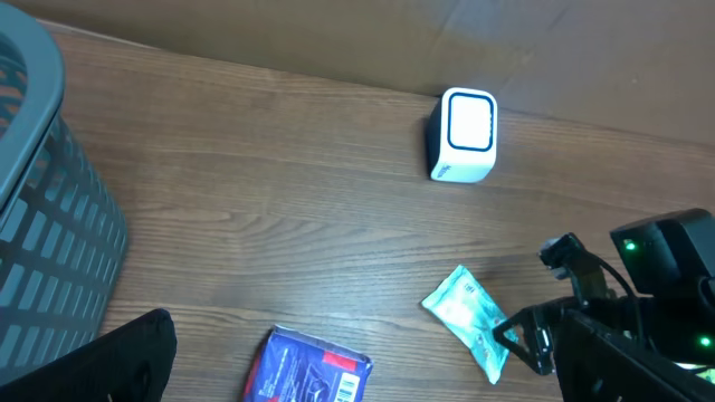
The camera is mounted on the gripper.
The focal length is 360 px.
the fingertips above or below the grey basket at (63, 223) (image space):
below
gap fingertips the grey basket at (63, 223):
303 mm
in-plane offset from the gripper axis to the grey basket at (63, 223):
left by 236 mm, down by 69 mm
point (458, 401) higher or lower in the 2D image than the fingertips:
lower
